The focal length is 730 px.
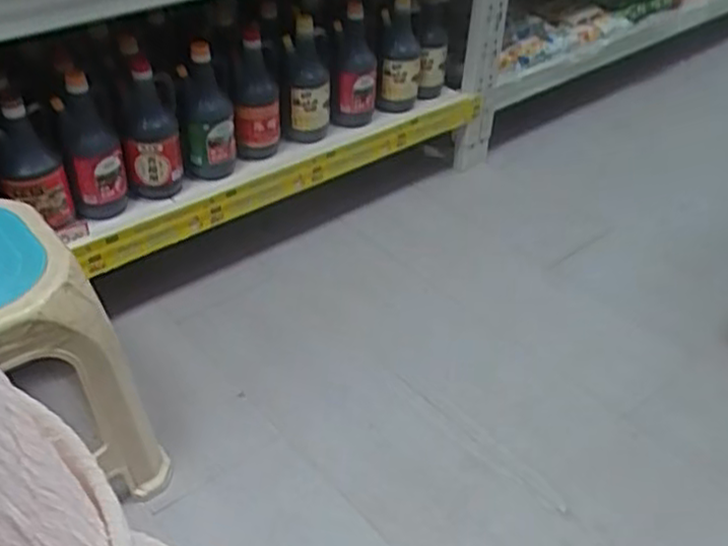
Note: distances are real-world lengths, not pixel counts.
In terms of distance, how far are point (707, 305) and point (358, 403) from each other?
0.679 meters

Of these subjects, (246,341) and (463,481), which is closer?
(463,481)

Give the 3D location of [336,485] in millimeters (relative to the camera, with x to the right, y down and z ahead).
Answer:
(-36, 281, 967)

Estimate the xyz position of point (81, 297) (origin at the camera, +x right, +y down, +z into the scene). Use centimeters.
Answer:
(-30.6, 2.7, 79.5)

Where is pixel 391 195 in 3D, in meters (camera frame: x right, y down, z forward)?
(0.055, -0.156, 1.473)

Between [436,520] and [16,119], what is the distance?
0.775 m

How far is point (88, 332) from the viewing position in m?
0.789

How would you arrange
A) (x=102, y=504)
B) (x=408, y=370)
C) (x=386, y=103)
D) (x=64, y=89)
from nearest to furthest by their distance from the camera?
1. (x=102, y=504)
2. (x=64, y=89)
3. (x=408, y=370)
4. (x=386, y=103)

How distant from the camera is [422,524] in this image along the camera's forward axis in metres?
0.913

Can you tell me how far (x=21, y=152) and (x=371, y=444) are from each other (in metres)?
0.629

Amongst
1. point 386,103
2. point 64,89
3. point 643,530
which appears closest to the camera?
point 643,530

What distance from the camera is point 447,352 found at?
117.3 centimetres

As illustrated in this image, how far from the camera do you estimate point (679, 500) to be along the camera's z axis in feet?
3.064

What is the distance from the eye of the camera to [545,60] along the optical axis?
5.429 ft

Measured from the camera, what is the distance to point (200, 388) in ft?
3.555

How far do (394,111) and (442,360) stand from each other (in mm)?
542

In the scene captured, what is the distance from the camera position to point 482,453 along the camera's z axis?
99.4 cm

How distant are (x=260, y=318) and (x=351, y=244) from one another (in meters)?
0.251

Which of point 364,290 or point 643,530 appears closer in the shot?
point 643,530

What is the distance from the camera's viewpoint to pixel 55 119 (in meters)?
1.031

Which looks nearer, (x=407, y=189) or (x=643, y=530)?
(x=643, y=530)

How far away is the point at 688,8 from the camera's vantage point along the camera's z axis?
2.046 metres

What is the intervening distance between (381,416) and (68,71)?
2.161ft
